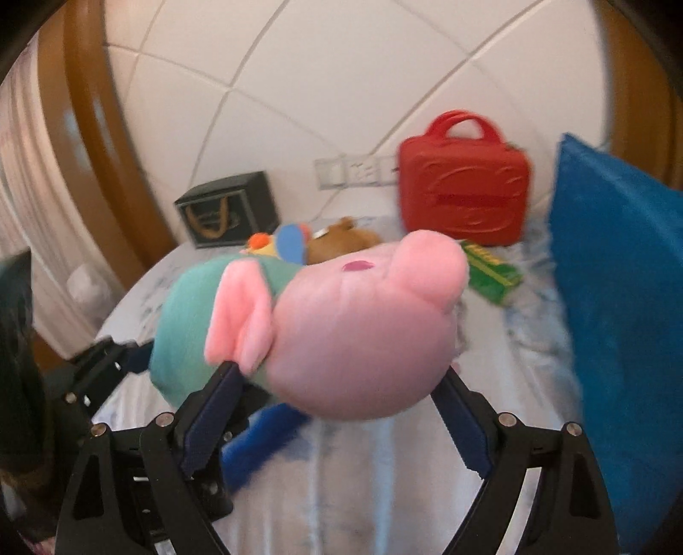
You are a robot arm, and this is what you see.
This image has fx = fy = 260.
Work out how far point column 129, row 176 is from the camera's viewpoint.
24.8 inches
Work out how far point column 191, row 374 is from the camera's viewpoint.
4.4 inches
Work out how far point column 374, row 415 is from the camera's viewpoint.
3.7 inches
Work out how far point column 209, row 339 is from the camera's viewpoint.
4.2 inches
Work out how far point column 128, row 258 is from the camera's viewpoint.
31.3 inches
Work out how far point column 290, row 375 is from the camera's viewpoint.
3.8 inches
